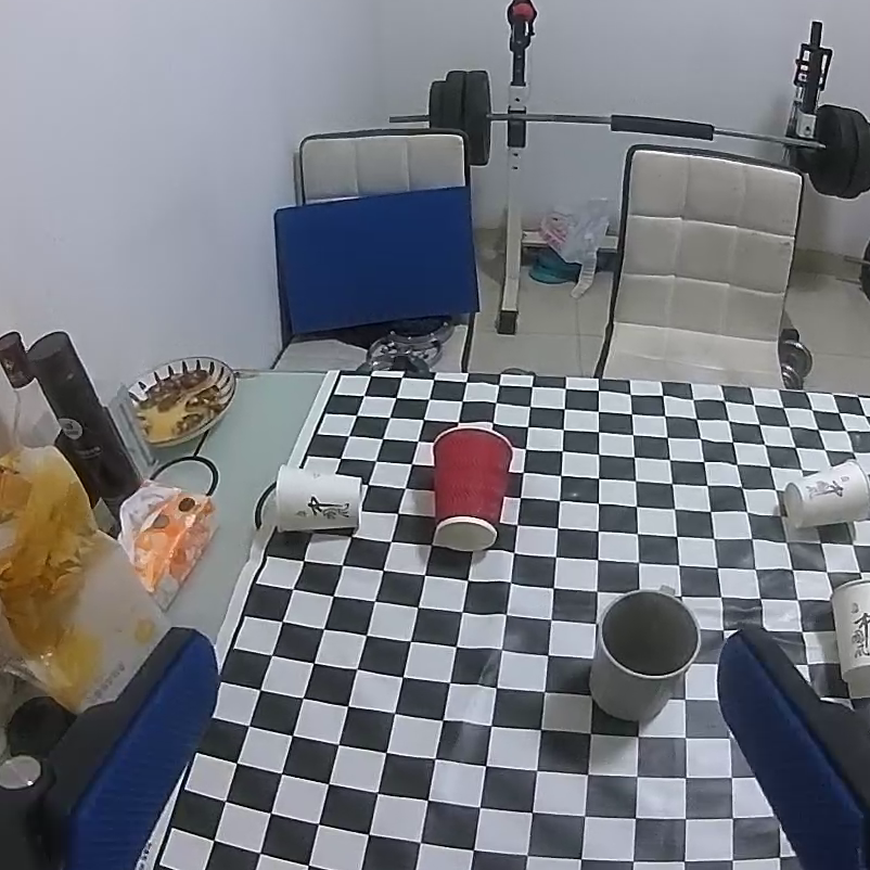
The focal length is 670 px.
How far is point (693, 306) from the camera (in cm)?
146.5
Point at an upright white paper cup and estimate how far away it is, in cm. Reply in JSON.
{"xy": [865, 632], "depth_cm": 54.1}
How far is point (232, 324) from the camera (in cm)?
124.9
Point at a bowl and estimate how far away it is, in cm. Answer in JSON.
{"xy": [184, 401], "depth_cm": 88.6}
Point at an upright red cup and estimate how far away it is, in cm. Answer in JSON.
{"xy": [472, 486], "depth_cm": 68.7}
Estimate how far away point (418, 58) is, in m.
2.112
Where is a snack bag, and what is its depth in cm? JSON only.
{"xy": [27, 576], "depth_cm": 43.7}
